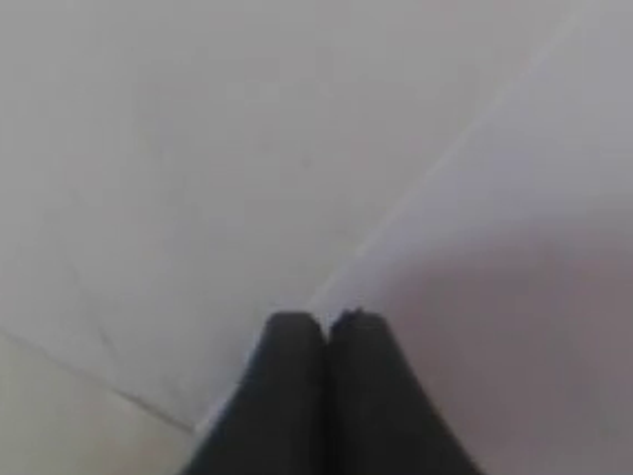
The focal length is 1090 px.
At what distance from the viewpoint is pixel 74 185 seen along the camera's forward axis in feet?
0.408

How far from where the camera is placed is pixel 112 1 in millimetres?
127

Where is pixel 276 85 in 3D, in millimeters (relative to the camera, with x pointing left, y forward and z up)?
(5, 132, 18)

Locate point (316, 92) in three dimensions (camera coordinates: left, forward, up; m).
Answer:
(0.000, 0.133, 0.018)

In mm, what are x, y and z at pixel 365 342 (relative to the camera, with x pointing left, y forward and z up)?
(-5, 109, -10)

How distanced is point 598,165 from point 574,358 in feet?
0.082

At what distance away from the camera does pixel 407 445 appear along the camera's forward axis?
0.299ft

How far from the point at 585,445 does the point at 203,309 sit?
0.051 m

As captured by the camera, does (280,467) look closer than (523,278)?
Yes

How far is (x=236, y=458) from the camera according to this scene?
0.290 feet

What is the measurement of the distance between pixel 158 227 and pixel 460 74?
0.142ft

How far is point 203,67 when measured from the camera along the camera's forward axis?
129 mm

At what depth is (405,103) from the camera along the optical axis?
13.6 centimetres

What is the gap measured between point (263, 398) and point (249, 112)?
0.143 feet

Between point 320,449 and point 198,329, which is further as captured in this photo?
point 198,329

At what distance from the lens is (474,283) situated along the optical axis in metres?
0.137

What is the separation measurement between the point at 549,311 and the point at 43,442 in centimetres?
6.3

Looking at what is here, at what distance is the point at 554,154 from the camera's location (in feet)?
0.464

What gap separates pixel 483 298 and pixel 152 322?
4.1 centimetres

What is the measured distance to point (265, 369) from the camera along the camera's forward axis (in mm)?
103

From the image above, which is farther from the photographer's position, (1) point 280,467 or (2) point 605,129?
(2) point 605,129
